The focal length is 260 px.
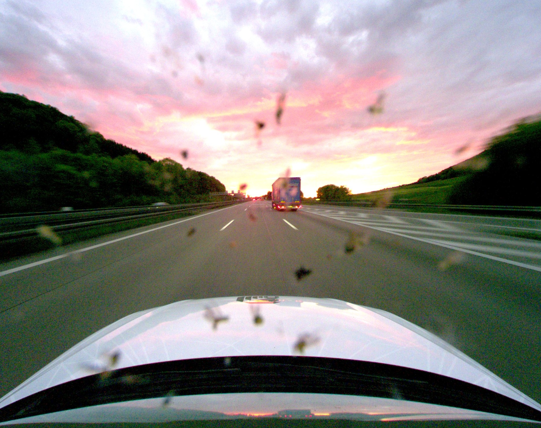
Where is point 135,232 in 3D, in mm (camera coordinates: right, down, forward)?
(-6695, 877, 12543)

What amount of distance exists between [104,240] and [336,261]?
877 centimetres

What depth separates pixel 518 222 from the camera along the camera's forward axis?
14687 mm

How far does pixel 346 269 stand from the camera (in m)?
5.75

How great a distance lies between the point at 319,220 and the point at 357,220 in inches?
94.6

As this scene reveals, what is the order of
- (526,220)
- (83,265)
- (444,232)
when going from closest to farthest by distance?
(83,265) → (444,232) → (526,220)

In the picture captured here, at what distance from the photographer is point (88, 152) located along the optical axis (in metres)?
75.3

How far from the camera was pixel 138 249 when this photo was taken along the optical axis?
806 cm

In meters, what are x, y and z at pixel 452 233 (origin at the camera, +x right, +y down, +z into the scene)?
(7.12, 0.73, 10.87)

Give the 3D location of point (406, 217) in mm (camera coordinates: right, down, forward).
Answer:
(9437, 177, 19006)

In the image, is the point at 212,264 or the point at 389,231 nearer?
the point at 212,264

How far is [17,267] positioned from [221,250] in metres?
4.93

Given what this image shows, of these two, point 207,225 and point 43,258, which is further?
point 207,225

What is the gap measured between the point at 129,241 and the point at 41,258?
9.63ft

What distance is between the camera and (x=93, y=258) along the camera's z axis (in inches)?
271

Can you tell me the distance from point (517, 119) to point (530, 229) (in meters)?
21.3

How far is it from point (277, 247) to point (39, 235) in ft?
24.7

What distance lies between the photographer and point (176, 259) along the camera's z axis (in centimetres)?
663

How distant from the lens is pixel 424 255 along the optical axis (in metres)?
6.89

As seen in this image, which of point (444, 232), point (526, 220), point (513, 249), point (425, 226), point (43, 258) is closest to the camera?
point (43, 258)

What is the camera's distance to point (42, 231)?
7.89 m

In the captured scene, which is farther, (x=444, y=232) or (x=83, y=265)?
(x=444, y=232)

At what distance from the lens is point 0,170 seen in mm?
43868
